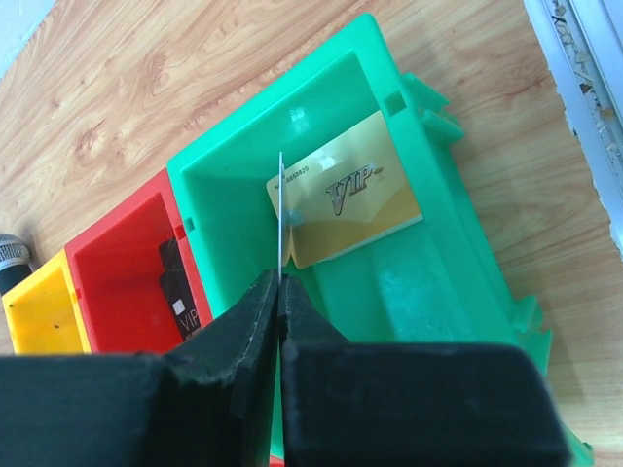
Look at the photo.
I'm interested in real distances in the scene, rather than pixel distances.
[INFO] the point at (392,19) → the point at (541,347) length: 171 mm
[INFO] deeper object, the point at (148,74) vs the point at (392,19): the point at (148,74)
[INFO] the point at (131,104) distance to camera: 345 mm
